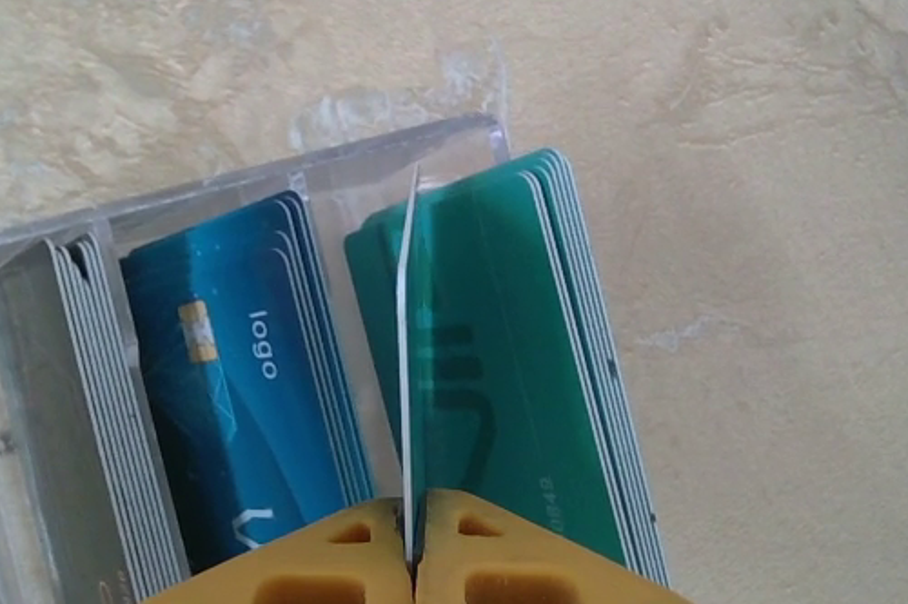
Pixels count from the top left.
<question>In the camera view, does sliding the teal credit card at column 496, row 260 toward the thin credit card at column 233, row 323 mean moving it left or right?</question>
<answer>left</answer>
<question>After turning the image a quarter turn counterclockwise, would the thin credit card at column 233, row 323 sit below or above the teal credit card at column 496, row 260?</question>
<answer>below</answer>
